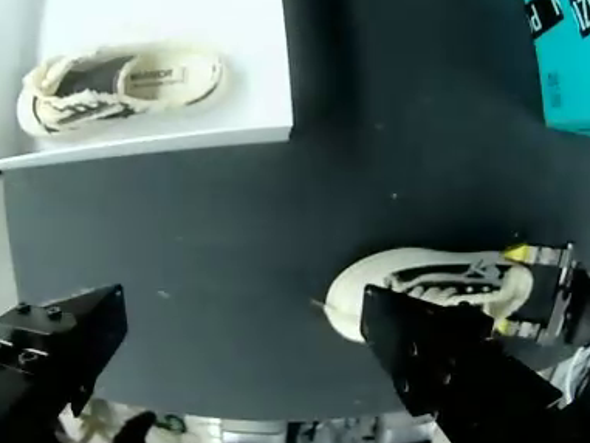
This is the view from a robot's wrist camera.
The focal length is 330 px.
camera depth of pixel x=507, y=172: 35.9 cm
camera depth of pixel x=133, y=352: 38.0 cm
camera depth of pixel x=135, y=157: 33.2 cm
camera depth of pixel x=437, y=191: 35.7 cm
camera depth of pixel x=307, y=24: 31.5 cm
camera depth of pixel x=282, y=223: 35.4 cm
